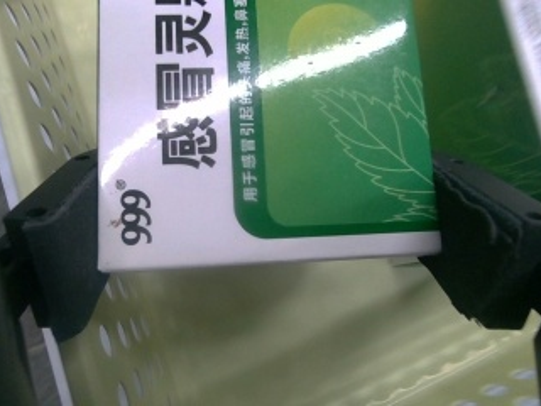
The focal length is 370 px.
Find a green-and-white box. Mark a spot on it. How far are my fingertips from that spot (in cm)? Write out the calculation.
Where the fingertips would meet: at (256, 187), depth ≈ 10.8 cm
Green-and-white box: at (266, 159), depth ≈ 7.4 cm
Ahead = object depth - fingertip depth = 7.4 - 10.8 = -3.4 cm
Right of the fingertips ≈ 0.1 cm
Down from the fingertips ≈ -0.4 cm
Straight-line distance = √(ahead² + right² + down²) = √((-3.4)² + 0.1² + (-0.4)²) = 3.4 cm
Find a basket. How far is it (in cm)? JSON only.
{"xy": [323, 334], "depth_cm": 16.6}
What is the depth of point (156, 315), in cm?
15.9
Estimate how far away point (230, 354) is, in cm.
15.9
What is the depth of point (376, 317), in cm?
17.0
